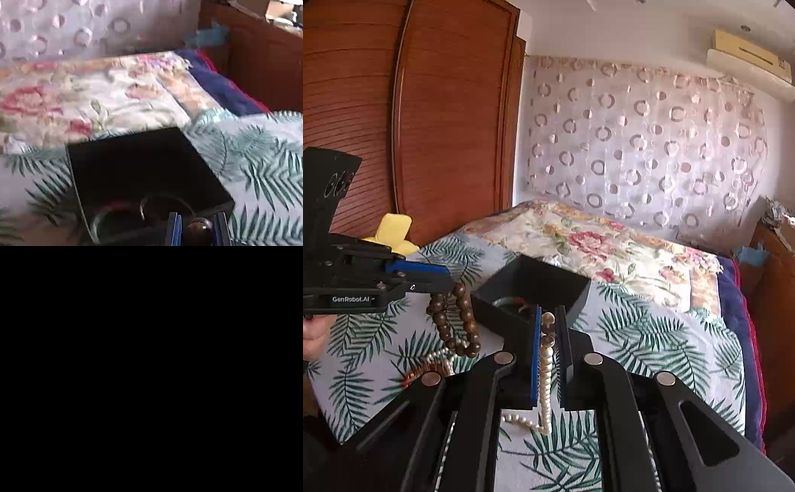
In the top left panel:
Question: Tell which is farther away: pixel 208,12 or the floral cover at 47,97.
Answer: Pixel 208,12

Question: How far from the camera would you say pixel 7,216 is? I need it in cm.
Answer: 27.1 cm

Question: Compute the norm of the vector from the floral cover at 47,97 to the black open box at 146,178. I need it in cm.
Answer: 87.5 cm

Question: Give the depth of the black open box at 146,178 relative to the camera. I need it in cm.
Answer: 32.6 cm

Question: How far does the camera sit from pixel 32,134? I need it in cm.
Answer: 85.8 cm

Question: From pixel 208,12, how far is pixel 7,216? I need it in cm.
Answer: 214.2 cm

